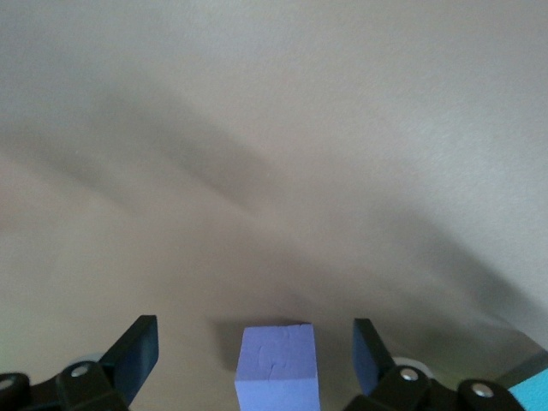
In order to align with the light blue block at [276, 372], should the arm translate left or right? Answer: Right
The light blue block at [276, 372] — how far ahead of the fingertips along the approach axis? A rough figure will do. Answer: Roughly 8 cm
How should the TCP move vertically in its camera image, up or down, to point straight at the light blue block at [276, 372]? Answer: Down
